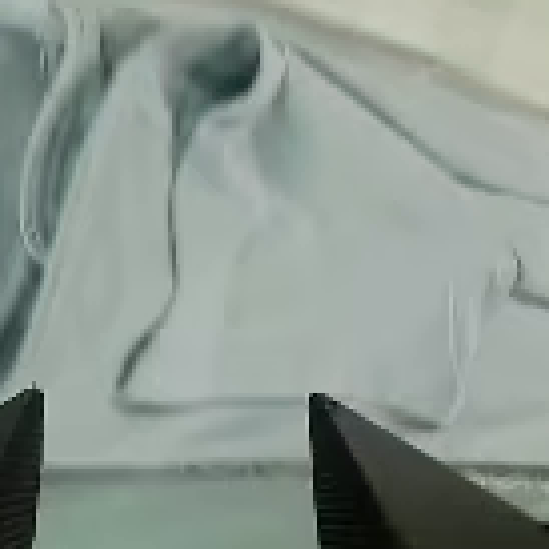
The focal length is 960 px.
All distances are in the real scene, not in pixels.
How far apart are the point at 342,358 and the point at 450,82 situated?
12.8 cm

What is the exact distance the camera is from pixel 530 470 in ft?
1.626

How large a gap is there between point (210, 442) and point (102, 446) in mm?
48

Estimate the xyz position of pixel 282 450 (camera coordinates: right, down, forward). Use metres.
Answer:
(0.003, 0.075, 0.408)

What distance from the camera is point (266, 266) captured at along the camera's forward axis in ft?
1.273

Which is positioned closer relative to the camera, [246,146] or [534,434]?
[246,146]

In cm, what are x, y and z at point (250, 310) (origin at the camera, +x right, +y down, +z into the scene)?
(-1.0, 1.5, 38.8)

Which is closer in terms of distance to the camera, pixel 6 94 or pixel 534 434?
pixel 6 94

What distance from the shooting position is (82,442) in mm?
355

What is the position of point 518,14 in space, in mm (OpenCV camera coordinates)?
(108, -115, 436)

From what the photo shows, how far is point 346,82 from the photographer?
1.286 feet

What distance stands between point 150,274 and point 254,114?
0.074m

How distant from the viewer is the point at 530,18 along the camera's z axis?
0.441 m

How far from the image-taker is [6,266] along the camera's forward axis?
12.91 inches

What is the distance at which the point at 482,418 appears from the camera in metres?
0.470

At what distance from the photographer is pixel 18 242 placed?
328 mm

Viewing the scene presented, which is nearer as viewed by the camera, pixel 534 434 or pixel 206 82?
pixel 206 82

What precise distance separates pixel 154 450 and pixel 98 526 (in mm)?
36

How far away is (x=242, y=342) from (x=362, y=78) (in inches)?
4.65

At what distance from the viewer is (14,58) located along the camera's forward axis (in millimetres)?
315

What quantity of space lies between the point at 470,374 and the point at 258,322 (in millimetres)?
124
